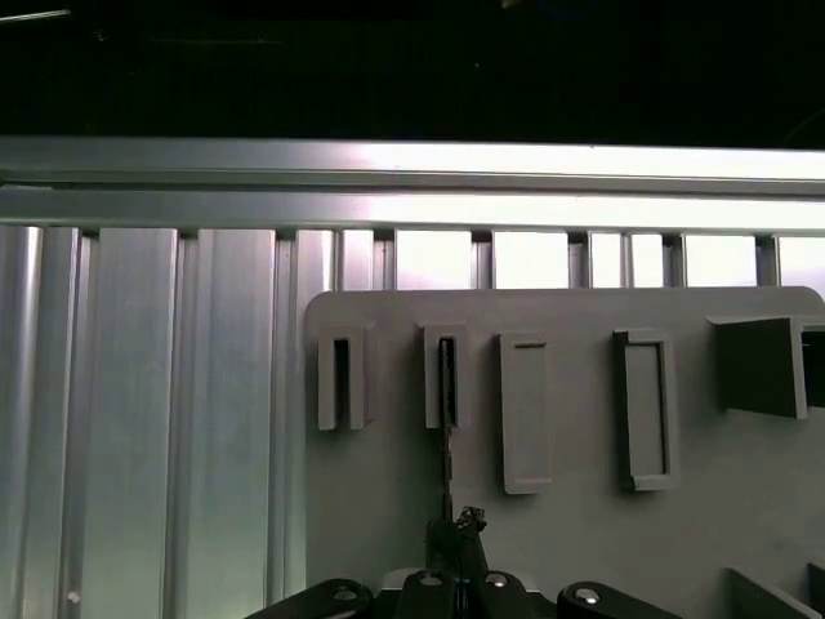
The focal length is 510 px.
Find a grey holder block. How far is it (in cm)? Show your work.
Position in the image: (642, 351)
Edge pixels: (643, 329), (650, 490)
Size in pixels = sqrt((650 - 643)^2 + (490 - 329)^2) = 161 px
Actual size ≈ 5.9 cm
Distance = focal length * actual size / size in pixels = 510 * 5.9 / 161 = 18.7 cm
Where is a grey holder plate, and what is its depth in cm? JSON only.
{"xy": [611, 470], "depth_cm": 19.6}
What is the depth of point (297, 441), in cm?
19.8
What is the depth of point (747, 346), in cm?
18.3
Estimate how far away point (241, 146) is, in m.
0.203
